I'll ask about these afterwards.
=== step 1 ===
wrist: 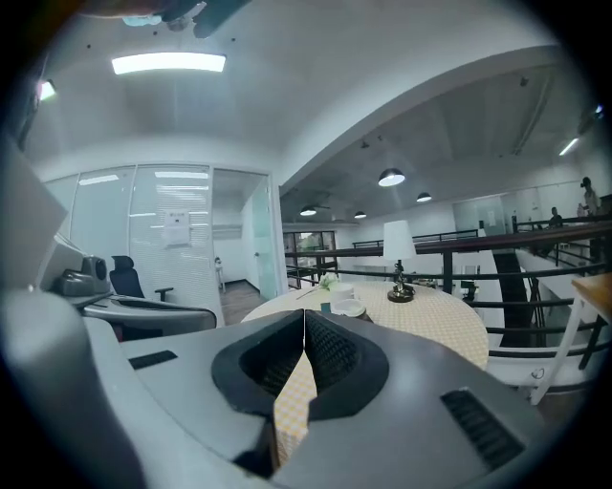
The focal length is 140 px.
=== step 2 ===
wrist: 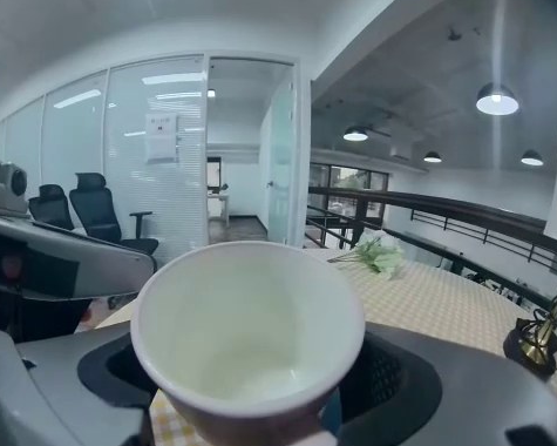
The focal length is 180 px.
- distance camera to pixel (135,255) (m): 0.08
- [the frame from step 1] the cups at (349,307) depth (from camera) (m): 0.37
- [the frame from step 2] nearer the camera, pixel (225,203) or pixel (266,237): pixel (266,237)
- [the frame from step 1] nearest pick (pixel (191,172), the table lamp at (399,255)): table lamp at (399,255)
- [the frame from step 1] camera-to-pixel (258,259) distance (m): 2.68
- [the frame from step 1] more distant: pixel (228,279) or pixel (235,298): pixel (228,279)
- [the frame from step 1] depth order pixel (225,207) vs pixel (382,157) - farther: pixel (225,207)
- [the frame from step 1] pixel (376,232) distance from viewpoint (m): 5.93
